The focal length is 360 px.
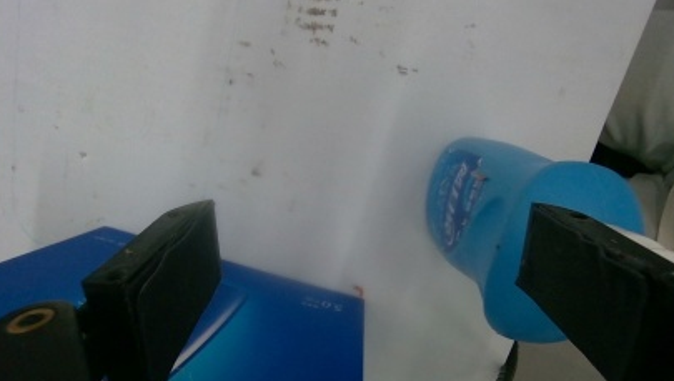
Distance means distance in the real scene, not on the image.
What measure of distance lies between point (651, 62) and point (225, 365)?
1.655 feet

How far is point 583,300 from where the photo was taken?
7.8 centimetres

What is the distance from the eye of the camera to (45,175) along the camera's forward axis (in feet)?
1.045

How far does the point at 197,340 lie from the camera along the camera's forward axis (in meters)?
0.220

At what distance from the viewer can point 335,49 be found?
11.13 inches

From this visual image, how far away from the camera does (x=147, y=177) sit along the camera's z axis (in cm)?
31.3

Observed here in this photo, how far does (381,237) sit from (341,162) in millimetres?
72

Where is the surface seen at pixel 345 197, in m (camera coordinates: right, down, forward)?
(0.007, 0.006, 0.304)

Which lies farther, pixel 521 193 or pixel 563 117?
pixel 563 117

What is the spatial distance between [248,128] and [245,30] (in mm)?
77

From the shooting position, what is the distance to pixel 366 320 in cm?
32.5

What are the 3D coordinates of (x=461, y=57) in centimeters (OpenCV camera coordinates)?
(9.6, -10.2, 27.8)

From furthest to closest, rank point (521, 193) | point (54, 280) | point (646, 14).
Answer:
point (646, 14) > point (54, 280) > point (521, 193)

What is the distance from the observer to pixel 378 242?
31.0 cm

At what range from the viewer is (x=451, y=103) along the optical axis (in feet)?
0.935

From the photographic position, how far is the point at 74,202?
0.321 m

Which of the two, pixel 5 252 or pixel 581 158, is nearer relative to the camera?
pixel 581 158

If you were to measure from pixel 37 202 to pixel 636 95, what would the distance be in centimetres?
62.9

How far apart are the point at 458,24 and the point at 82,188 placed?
0.346 meters

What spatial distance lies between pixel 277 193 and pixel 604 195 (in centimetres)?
22.8

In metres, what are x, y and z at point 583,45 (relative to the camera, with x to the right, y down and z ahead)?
(0.184, -0.108, 0.271)

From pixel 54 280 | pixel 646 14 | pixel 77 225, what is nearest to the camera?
pixel 54 280

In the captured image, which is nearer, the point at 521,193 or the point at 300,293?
the point at 521,193
